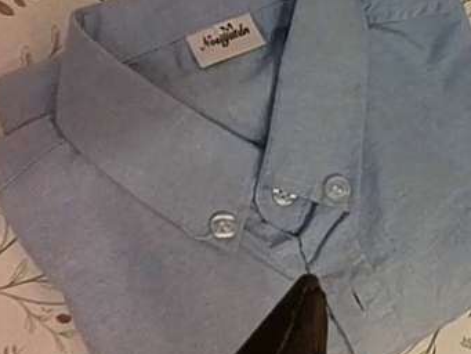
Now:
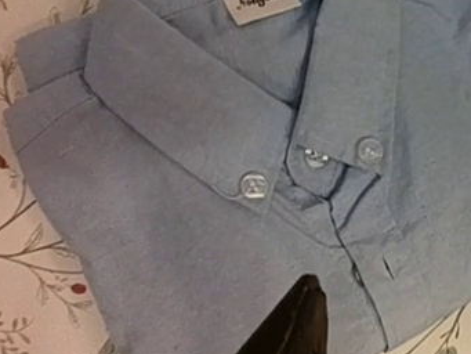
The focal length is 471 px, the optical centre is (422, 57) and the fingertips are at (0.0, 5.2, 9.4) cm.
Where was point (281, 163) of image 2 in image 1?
[249, 202]
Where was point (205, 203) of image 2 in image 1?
[176, 243]
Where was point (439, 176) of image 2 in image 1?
[410, 208]
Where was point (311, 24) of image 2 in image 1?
[276, 62]
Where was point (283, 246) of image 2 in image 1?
[254, 283]
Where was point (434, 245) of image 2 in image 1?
[404, 276]
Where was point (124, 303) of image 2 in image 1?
[105, 335]
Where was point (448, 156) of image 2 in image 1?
[418, 188]
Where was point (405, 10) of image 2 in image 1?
[374, 41]
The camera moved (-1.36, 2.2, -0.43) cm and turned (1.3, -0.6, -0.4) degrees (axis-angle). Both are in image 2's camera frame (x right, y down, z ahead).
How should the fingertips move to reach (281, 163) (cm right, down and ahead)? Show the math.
Same point in image 1: (249, 202)
Lens distortion: too large to triangulate
Depth by eye ≈ 20.0 cm
Right of the camera ≈ -6.3 cm
Down from the camera ≈ 4.7 cm
From the fingertips = (right, down, depth) - fingertips = (-6.3, 4.7, 20.0) - (0.0, 5.2, 9.4) = (-6.3, -0.5, 10.6) cm
Between the fingers? no
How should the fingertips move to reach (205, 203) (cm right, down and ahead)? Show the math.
Same point in image 1: (176, 243)
Lens distortion: too large to triangulate
Depth by eye ≈ 17.8 cm
Right of the camera ≈ -9.2 cm
Down from the camera ≈ 6.2 cm
From the fingertips = (right, down, depth) - fingertips = (-9.2, 6.2, 17.8) - (0.0, 5.2, 9.4) = (-9.2, 1.0, 8.4) cm
Between the fingers? no
